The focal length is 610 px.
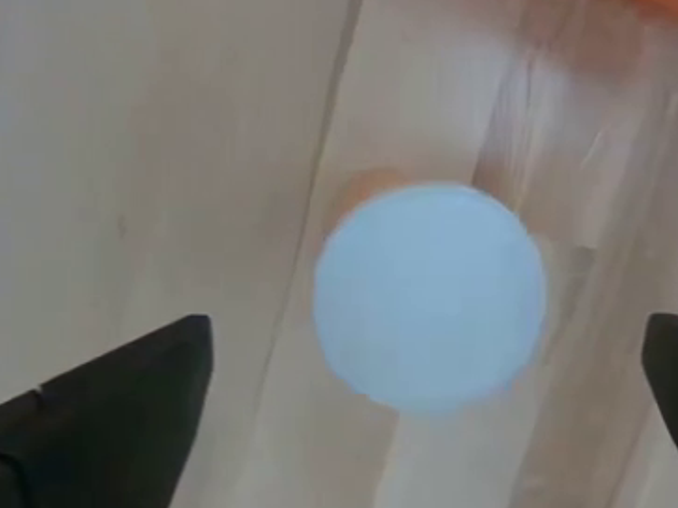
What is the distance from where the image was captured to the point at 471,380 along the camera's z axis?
115 mm

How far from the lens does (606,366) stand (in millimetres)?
188

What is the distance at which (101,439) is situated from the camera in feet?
0.244

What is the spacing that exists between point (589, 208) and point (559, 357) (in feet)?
0.156

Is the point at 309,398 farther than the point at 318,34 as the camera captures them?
Yes

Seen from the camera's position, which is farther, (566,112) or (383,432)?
(383,432)

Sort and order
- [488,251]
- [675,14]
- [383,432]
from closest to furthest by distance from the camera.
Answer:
1. [488,251]
2. [675,14]
3. [383,432]

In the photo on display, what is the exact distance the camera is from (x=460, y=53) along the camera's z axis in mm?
166

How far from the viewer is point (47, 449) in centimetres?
6.5

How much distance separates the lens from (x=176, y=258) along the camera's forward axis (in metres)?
0.177

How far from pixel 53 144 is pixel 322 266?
10.0 cm

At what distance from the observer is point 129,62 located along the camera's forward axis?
0.165 m

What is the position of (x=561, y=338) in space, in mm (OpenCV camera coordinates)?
(69, 26, 186)

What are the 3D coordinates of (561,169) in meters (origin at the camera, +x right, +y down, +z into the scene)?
(0.065, -0.025, 0.174)

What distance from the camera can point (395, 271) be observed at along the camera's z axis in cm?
11.1

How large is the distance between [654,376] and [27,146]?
0.535ft

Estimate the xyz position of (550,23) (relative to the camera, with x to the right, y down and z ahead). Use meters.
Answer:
(0.059, -0.065, 0.165)

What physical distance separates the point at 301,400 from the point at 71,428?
4.85 inches

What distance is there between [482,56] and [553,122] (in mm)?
28

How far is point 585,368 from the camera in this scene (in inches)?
7.41

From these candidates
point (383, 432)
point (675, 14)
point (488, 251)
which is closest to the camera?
point (488, 251)

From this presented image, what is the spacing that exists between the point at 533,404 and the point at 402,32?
0.120 m

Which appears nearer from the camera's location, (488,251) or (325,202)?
(488,251)
